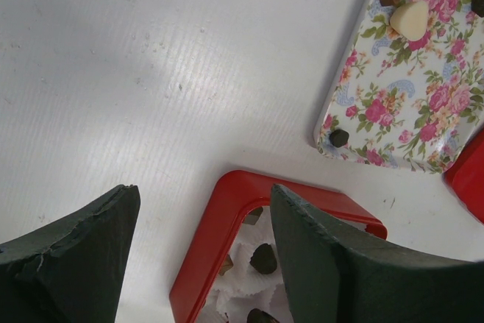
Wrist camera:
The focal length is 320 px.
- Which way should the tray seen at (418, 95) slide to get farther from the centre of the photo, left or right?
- Right.
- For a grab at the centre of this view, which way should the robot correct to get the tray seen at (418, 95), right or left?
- Right.
